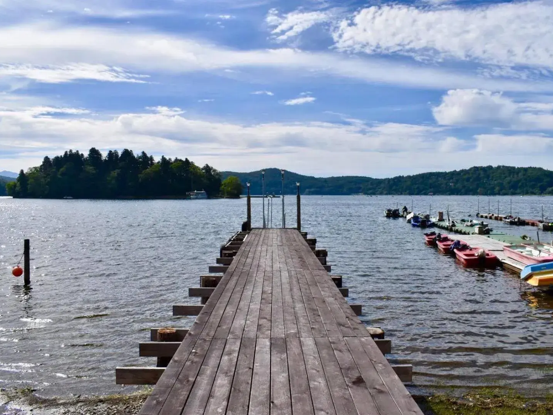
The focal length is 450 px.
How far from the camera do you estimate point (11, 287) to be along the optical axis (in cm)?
2084

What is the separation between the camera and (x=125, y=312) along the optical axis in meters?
15.9

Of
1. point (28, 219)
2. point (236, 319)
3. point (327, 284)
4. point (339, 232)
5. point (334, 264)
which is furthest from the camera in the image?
point (28, 219)

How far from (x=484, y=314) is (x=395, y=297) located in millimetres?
3480

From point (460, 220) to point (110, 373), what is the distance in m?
62.2

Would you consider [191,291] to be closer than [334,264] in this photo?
Yes

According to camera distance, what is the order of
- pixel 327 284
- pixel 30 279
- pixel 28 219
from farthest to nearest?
pixel 28 219 → pixel 30 279 → pixel 327 284

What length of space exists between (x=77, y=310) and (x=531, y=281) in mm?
18016

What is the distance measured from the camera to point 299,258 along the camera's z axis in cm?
1453

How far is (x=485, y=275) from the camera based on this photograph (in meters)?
23.7

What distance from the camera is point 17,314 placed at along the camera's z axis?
16.1m

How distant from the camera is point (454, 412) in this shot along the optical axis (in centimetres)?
827

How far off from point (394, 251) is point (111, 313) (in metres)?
22.7

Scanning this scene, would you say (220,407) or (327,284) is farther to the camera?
(327,284)

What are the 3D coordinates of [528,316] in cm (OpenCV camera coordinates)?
(856, 369, 1537)

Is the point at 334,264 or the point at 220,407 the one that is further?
the point at 334,264

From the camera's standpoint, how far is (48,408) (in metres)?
8.91

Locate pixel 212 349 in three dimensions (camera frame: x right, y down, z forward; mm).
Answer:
(-881, 1965, 6314)

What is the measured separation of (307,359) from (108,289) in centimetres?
1603

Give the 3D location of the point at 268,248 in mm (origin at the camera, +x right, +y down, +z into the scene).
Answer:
(-309, 1527, 17082)

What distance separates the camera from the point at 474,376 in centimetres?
1009

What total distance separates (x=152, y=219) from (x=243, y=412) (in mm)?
72343

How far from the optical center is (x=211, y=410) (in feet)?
15.1
